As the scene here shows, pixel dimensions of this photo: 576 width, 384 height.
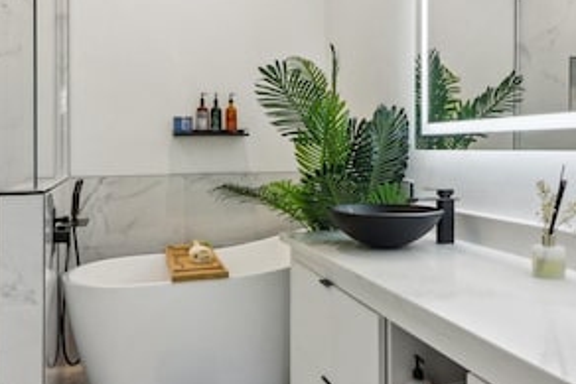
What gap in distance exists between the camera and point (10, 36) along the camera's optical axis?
280 centimetres

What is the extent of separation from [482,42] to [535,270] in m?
0.90

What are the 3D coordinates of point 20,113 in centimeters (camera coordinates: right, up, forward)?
(-122, 37, 269)

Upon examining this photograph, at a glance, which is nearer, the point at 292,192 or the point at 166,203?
the point at 292,192

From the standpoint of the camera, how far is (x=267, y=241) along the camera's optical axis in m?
3.29

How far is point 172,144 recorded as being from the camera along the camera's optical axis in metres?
3.27

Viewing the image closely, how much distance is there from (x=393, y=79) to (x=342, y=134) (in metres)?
0.48

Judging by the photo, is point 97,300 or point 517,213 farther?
point 97,300

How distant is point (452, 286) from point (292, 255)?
0.87 m

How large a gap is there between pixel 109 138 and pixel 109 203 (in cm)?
35

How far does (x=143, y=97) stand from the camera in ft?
10.6

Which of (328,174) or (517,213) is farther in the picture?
(328,174)

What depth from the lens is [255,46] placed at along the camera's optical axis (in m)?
3.39

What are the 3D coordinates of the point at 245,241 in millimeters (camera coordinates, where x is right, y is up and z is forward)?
(-240, -277, 3406)

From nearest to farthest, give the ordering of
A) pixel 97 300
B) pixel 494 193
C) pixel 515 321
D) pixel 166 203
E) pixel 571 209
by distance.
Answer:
pixel 515 321 < pixel 571 209 < pixel 494 193 < pixel 97 300 < pixel 166 203

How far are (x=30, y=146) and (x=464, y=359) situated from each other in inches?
84.5

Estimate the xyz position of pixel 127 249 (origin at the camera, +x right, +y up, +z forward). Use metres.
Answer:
(-0.86, -0.30, 3.20)

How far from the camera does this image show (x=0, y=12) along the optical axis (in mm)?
2800

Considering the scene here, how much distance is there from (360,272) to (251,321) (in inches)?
42.6

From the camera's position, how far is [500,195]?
6.30 feet

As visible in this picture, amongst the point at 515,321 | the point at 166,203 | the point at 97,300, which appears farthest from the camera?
the point at 166,203

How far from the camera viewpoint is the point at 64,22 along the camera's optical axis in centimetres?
304

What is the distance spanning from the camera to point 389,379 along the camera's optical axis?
1.48 m
